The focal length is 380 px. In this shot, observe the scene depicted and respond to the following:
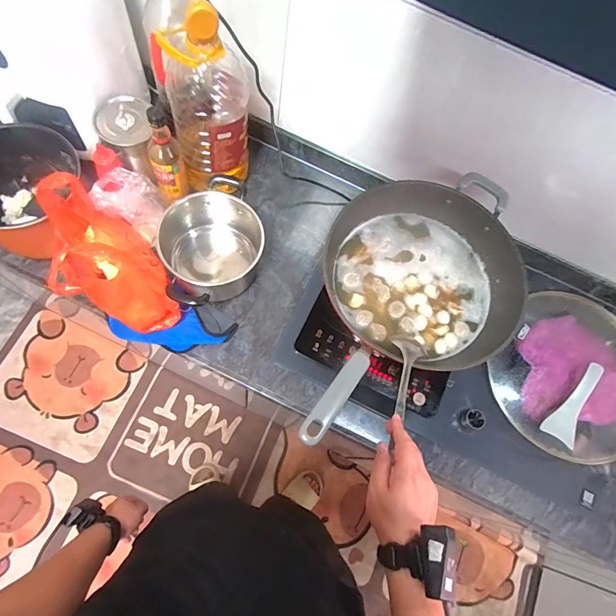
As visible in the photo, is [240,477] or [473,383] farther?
[240,477]

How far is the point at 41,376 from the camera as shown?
148.3cm

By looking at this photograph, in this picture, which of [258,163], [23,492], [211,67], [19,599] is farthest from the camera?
[23,492]

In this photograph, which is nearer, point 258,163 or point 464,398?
point 464,398

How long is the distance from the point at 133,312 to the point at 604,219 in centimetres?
98.9

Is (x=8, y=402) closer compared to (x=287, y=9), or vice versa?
(x=287, y=9)

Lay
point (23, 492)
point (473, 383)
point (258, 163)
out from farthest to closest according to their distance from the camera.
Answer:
point (23, 492)
point (258, 163)
point (473, 383)

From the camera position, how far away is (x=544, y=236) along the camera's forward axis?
2.993 feet

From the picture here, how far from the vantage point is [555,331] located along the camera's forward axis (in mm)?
845

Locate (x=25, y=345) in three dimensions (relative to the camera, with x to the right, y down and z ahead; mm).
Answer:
(-1206, 164, 1537)

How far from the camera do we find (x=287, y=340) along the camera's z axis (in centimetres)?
82.5

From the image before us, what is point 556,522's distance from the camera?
769 millimetres

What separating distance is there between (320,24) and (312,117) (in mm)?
178

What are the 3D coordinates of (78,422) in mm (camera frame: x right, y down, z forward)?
(-917, 461, 1428)

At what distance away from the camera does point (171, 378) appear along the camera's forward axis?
5.089 ft

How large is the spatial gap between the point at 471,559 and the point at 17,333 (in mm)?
2053

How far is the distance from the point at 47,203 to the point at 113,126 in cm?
24.2

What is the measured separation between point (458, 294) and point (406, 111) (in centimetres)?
38.8

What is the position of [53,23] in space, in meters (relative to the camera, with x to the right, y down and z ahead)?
(-0.508, -0.562, 0.765)

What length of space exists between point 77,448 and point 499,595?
1.695m

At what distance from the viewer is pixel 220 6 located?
2.507 feet

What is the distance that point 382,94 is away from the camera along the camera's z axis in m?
0.802

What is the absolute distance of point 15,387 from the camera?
1446 mm
